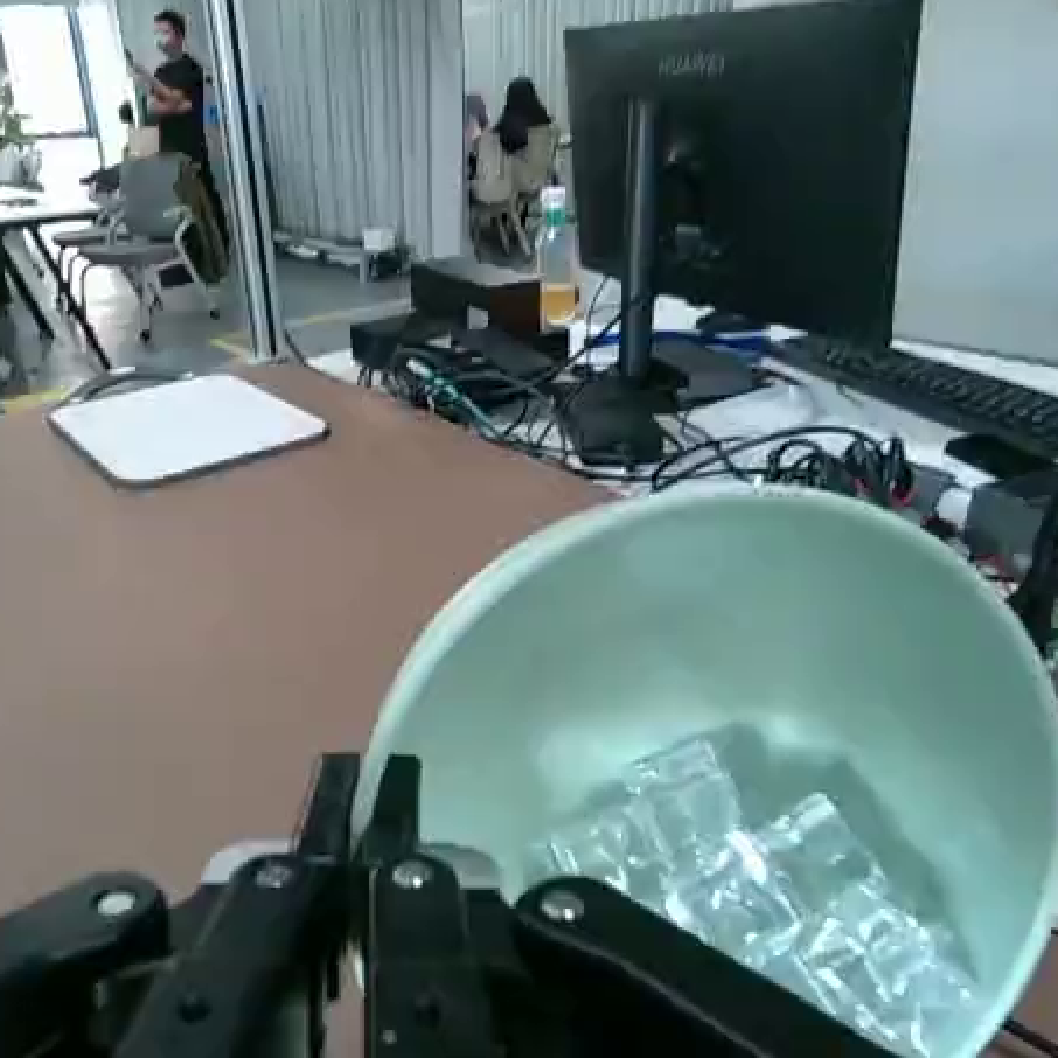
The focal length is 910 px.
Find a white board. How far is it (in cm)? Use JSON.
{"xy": [178, 428], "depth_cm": 102.6}
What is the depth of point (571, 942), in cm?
9.7
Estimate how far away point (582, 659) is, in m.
0.173
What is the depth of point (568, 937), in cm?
9.8
